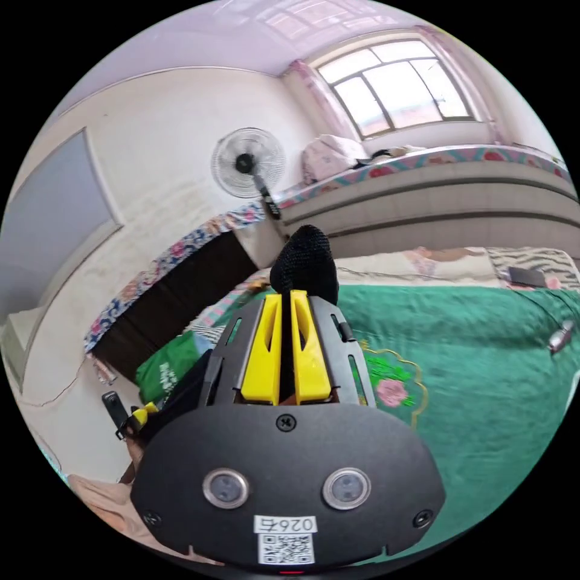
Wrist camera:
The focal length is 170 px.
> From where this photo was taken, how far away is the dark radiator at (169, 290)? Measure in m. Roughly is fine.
Approx. 0.91 m
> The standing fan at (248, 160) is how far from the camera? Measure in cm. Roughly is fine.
Approx. 78 cm
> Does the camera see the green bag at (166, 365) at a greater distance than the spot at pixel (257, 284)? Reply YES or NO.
NO
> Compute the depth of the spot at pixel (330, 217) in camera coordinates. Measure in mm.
Approx. 1217 mm
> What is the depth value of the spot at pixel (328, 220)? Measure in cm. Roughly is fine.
Approx. 125 cm
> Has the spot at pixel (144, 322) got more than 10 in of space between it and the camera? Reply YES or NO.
YES
